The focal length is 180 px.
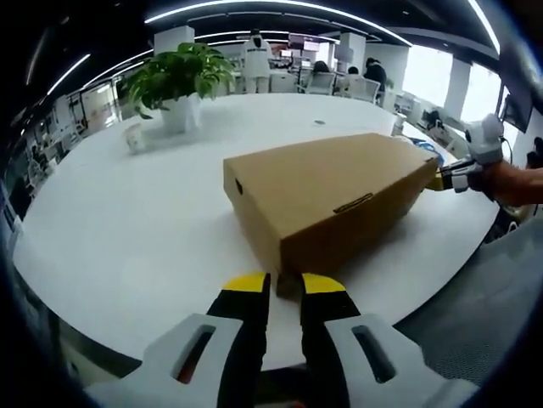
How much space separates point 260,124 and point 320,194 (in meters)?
0.48

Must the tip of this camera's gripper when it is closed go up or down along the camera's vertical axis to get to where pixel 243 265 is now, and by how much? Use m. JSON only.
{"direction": "down", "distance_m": 0.033}

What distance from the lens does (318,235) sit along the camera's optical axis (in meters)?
0.12

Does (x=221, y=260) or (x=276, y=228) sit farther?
(x=221, y=260)

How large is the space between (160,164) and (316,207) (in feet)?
1.36

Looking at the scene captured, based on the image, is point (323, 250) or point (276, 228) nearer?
point (276, 228)

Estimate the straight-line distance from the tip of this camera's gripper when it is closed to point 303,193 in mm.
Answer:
62

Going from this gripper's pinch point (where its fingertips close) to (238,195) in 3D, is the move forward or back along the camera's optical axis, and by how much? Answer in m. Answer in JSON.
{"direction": "forward", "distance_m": 0.056}

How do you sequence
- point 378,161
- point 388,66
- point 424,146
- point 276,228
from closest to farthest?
point 276,228 → point 378,161 → point 424,146 → point 388,66

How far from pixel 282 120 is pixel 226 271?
1.759 feet

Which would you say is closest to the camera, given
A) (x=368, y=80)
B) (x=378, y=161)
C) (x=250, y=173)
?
(x=250, y=173)

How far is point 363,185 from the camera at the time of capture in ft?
0.51

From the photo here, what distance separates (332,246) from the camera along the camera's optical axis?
14.5 centimetres

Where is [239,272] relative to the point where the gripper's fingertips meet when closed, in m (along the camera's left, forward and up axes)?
(0.045, 0.075, -0.040)

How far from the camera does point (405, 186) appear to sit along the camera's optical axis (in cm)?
17.8

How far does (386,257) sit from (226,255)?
0.22 metres

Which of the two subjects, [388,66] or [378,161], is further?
[388,66]

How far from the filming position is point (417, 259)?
206 mm

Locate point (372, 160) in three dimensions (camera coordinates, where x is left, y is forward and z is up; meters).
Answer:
(-0.115, 0.198, 0.045)

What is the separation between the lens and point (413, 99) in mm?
3278

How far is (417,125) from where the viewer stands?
3.42 metres

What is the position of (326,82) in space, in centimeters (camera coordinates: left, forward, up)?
(-79.2, 250.0, 192.3)

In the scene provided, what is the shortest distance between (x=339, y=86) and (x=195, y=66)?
3397 mm

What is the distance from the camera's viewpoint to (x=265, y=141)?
1.494ft

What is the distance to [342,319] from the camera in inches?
2.36

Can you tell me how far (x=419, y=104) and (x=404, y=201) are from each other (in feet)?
17.16

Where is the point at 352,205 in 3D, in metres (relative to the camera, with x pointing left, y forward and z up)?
(-0.058, 0.133, -0.006)
